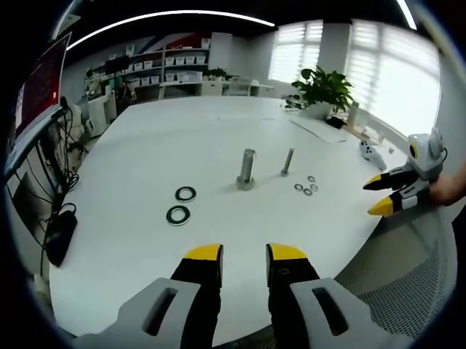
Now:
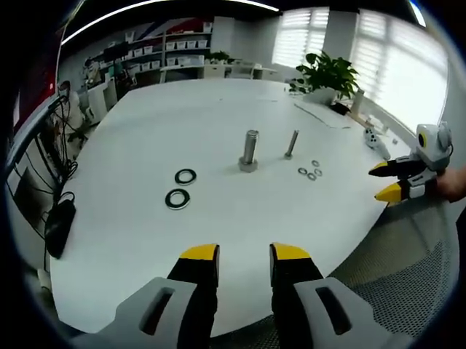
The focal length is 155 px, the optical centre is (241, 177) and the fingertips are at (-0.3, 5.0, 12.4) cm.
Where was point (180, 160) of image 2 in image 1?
[180, 178]
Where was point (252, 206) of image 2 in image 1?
[250, 222]
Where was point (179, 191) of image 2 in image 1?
[180, 208]
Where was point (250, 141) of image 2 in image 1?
[247, 160]
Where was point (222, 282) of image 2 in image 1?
[225, 286]
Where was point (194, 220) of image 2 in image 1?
[194, 235]
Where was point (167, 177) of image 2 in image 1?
[168, 194]
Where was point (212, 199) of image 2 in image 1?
[212, 216]
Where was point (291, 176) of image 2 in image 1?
[287, 192]
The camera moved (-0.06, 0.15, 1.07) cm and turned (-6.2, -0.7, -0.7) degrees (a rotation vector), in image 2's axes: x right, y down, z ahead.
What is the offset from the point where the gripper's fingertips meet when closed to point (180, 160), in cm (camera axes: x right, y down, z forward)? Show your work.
Same point in image 1: (180, 178)
Lens distortion: small
With the camera's turn undone = (180, 178) rotated by (6.2, 0.7, 0.7) degrees = (182, 160)
Shift in x = 182 - 180 = 2 px, too small to triangulate
Depth ≈ 26.1 cm
Right of the camera ≈ -10.9 cm
Down from the camera ≈ -3.0 cm
Offset = (right, down, depth) - fingertips = (-10.9, -3.0, 26.1) - (-0.3, 5.0, 12.4) = (-10.6, -8.0, 13.7) cm
Between the fingers? no
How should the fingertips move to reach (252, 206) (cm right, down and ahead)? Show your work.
Same point in image 1: (250, 222)
Lens distortion: small
With the camera's turn undone = (250, 222) rotated by (6.2, 0.7, 0.7) degrees = (251, 204)
Shift in y = 204 - 206 = -2 px, too small to triangulate
Depth ≈ 21.0 cm
Right of the camera ≈ 1.4 cm
Down from the camera ≈ 4.1 cm
Offset = (right, down, depth) - fingertips = (1.4, 4.1, 21.0) - (-0.3, 5.0, 12.4) = (1.7, -0.9, 8.6) cm
Between the fingers? no
